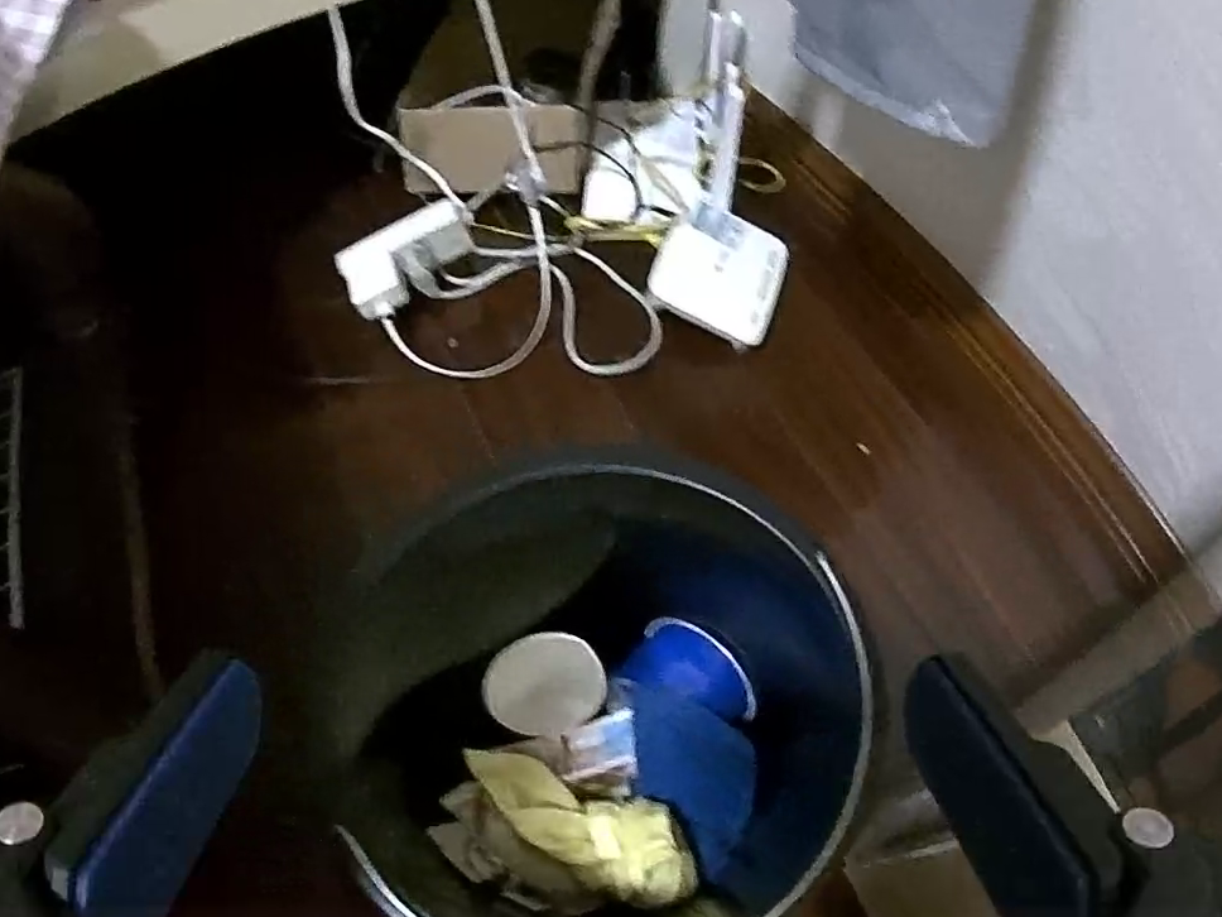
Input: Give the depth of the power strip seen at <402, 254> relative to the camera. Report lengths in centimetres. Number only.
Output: 72.7
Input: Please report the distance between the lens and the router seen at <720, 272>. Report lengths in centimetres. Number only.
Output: 71.4
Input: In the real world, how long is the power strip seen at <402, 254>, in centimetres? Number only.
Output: 13.6
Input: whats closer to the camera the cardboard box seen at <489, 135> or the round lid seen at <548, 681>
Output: round lid
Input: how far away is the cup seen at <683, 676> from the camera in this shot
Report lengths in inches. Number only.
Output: 17.2
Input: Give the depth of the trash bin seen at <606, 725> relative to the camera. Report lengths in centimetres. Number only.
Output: 42.5
